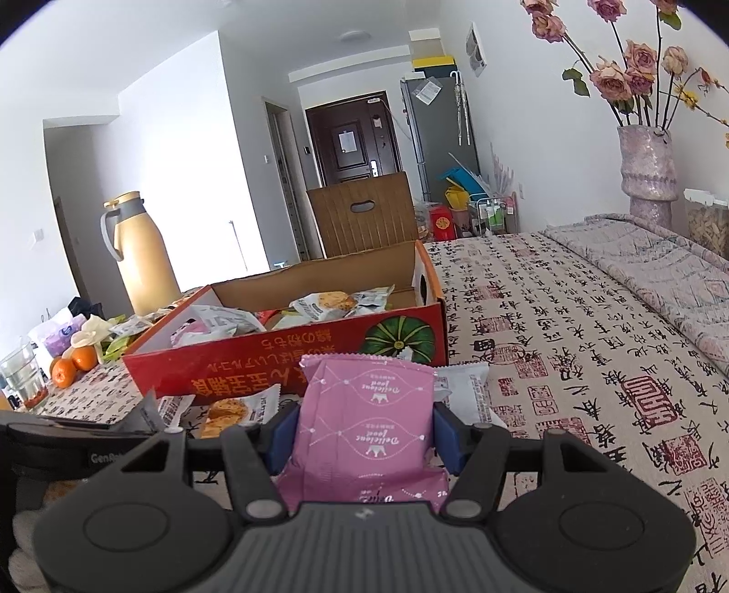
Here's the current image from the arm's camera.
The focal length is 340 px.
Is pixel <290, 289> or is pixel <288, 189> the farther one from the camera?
Pixel <288, 189>

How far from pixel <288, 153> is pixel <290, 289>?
153.6 inches

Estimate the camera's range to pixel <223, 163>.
96.9 inches

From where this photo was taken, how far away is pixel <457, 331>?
13.3 inches

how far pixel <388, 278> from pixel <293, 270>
5.3 inches

